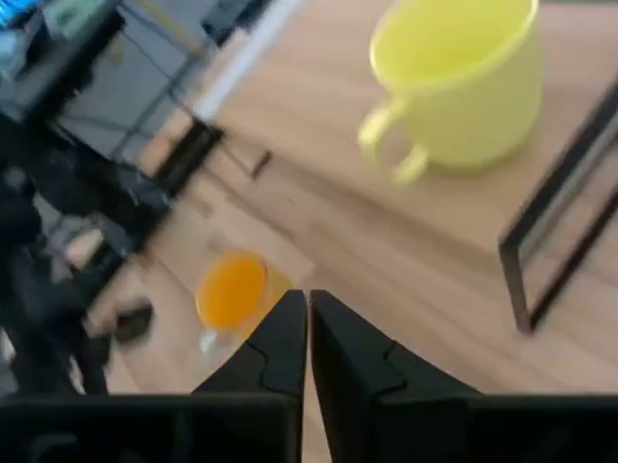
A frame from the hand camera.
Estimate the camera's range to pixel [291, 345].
7.3 cm

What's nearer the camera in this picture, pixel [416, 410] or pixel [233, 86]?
pixel [416, 410]

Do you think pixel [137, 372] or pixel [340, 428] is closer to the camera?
pixel [340, 428]

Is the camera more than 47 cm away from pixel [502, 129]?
no

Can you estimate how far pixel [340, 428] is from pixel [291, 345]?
1.9 cm

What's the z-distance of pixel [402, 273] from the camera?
44.5 cm

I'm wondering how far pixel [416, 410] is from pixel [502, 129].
24.7 cm

